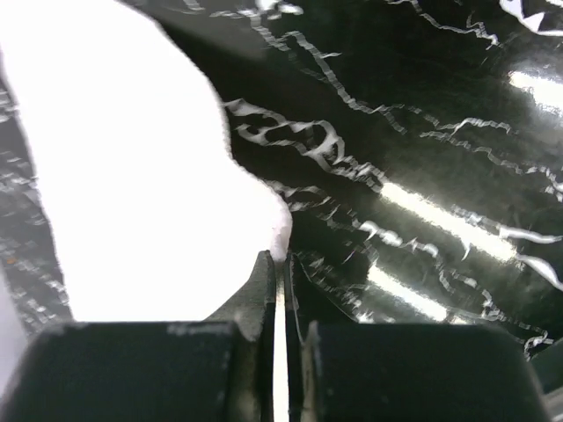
**Question:** how far away is pixel (307, 61) from the camera in this shot
A) 38 cm B) 72 cm C) 137 cm D) 20 cm
**Answer:** D

**Question:** ok so pixel (135, 47) and pixel (484, 214), which one is further away from the camera in this shot
A) pixel (484, 214) B) pixel (135, 47)
**Answer:** B

**Question:** What's the z-distance of pixel (132, 29) from the camera?
A) 12 cm B) 25 cm C) 17 cm D) 8 cm
**Answer:** B

